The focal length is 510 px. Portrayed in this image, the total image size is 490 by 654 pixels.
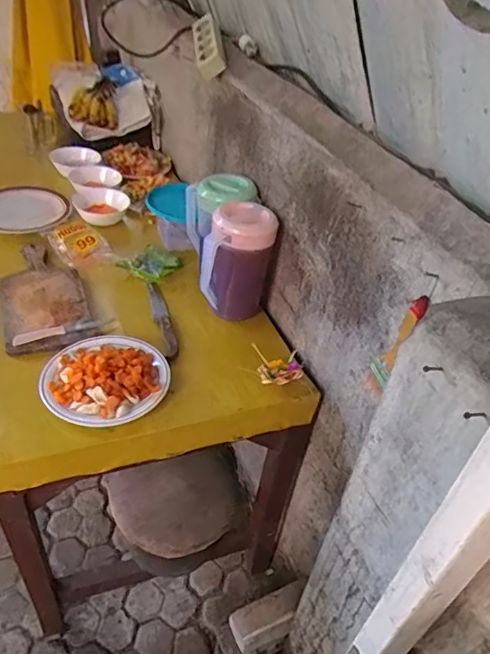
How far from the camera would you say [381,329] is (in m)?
0.797

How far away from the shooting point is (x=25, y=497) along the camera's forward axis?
33.53 inches

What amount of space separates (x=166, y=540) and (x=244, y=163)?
2.765ft

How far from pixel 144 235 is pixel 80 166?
33.3 cm

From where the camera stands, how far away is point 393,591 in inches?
21.06

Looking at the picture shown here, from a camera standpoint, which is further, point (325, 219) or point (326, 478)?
point (326, 478)

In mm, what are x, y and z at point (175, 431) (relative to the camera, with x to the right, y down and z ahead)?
(-123, 185, 880)

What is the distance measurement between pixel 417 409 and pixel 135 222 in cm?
100.2

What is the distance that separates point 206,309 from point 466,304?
0.669 metres

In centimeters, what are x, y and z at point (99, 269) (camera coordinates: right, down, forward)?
(-33.8, -13.3, 118.3)

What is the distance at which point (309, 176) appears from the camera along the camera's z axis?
0.921 meters

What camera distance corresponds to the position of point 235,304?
1125 millimetres

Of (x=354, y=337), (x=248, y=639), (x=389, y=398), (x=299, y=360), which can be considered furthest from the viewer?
(x=248, y=639)

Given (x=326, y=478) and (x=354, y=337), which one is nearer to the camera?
(x=354, y=337)

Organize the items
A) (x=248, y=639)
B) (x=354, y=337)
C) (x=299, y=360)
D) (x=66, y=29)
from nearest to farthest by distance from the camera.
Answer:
(x=354, y=337)
(x=299, y=360)
(x=248, y=639)
(x=66, y=29)

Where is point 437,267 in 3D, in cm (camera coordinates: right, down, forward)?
(24.7, -7.5, 66.7)

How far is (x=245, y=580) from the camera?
1425mm

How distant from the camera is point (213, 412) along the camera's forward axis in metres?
0.903

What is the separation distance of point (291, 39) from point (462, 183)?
520 millimetres

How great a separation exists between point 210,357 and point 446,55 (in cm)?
63.0

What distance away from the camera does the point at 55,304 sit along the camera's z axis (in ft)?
3.394

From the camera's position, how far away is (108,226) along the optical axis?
52.30 inches

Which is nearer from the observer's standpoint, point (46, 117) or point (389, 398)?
point (389, 398)
